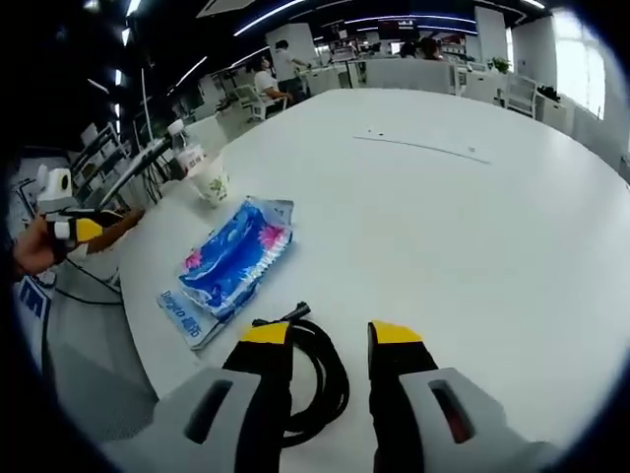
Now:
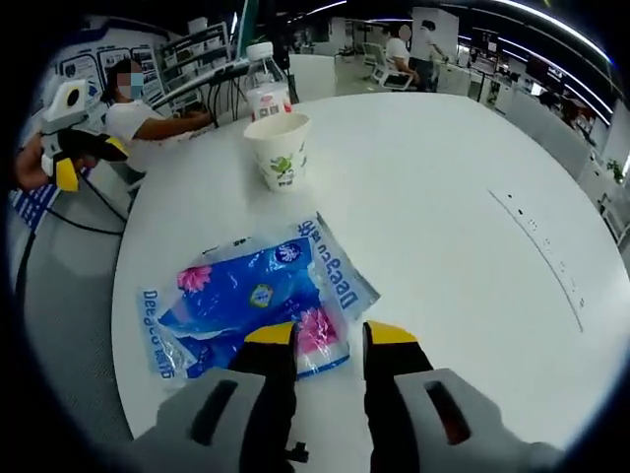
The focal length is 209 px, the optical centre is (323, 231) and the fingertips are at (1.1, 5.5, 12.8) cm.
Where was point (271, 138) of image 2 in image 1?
[204, 169]
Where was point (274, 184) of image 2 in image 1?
[216, 201]
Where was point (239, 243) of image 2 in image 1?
[210, 231]
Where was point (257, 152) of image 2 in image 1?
[199, 183]
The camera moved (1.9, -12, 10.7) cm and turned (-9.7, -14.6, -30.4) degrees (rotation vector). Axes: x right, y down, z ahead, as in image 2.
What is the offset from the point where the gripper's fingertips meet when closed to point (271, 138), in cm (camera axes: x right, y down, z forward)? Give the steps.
Match in image 1: (204, 169)
Lens distortion: too large to triangulate
Estimated depth ≈ 18.2 cm
Right of the camera ≈ -5.0 cm
Down from the camera ≈ -8.9 cm
From the fingertips = (right, down, depth) - fingertips = (-5.0, -8.9, 18.2) - (1.1, 5.5, 12.8) = (-6.1, -14.4, 5.4) cm
Between the fingers? no
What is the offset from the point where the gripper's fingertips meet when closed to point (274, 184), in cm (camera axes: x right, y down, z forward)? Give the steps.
Match in image 1: (216, 201)
Lens distortion: too large to triangulate
Estimated depth ≈ 23.5 cm
Right of the camera ≈ -5.8 cm
Down from the camera ≈ -5.4 cm
From the fingertips = (right, down, depth) - fingertips = (-5.8, -5.4, 23.5) - (1.1, 5.5, 12.8) = (-6.9, -10.9, 10.7) cm
Between the fingers? no
